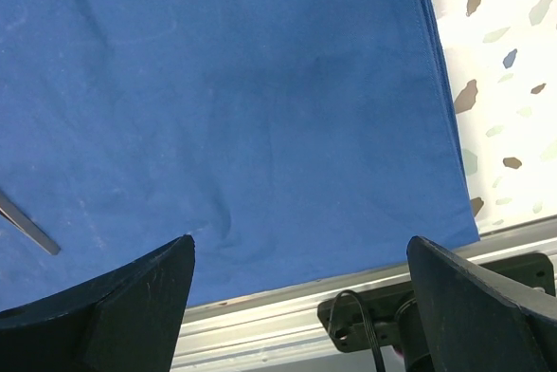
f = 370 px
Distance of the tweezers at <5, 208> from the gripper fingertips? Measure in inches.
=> 11.0
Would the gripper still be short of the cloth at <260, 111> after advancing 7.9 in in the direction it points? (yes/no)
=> No.
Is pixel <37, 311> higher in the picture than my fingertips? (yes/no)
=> No.
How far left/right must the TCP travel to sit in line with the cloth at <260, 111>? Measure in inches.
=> 1.1 to the left
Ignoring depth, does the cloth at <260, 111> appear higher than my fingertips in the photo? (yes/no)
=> Yes.
